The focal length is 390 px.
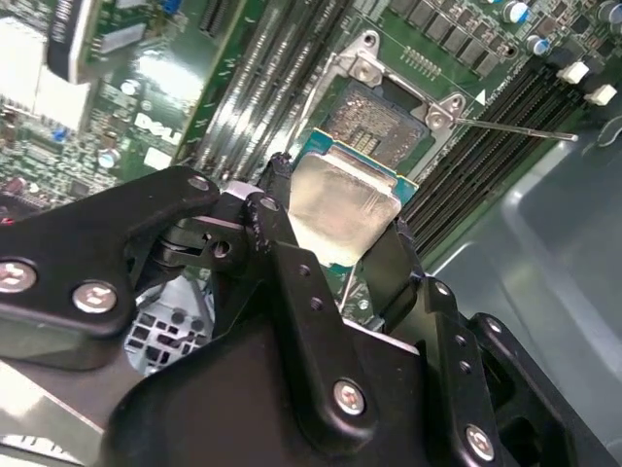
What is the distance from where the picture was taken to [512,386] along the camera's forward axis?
0.096m

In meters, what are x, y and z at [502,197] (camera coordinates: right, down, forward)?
(0.117, -0.021, 0.231)

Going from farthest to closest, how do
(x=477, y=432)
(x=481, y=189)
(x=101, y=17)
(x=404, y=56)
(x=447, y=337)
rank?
(x=481, y=189), (x=404, y=56), (x=101, y=17), (x=447, y=337), (x=477, y=432)

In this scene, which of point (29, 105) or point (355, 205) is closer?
point (355, 205)

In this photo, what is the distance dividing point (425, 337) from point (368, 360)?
2.2 centimetres

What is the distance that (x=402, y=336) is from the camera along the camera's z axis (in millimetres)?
108

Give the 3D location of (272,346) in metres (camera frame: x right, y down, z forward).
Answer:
(-0.007, 0.022, 0.072)

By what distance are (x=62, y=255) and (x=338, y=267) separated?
113 mm

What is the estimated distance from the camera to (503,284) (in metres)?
0.204

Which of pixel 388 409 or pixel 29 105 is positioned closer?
pixel 388 409

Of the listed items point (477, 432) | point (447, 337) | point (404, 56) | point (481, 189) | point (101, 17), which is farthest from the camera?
point (481, 189)

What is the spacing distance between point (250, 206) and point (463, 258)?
176mm

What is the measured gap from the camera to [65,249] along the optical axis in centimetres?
6.5

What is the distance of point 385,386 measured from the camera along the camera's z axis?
0.253 feet

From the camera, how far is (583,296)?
16.4 centimetres

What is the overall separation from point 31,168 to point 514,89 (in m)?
0.273

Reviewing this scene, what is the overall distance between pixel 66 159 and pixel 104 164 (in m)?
0.022

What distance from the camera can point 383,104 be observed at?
0.198m

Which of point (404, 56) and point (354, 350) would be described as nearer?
point (354, 350)

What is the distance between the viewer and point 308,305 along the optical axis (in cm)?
7.7

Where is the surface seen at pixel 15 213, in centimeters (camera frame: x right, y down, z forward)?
(-18.4, -1.1, 23.9)

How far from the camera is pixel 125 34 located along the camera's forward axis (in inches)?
5.69

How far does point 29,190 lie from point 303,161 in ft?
0.657
